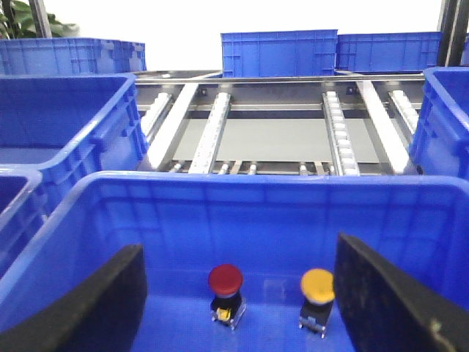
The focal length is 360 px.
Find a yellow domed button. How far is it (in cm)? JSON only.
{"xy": [316, 280], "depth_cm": 38.6}
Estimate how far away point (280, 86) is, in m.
1.031
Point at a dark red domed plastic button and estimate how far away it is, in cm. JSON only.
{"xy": [225, 278], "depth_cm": 40.1}
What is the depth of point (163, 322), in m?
0.445
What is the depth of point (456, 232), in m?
0.382
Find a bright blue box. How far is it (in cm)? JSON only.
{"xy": [298, 53], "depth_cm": 134.6}
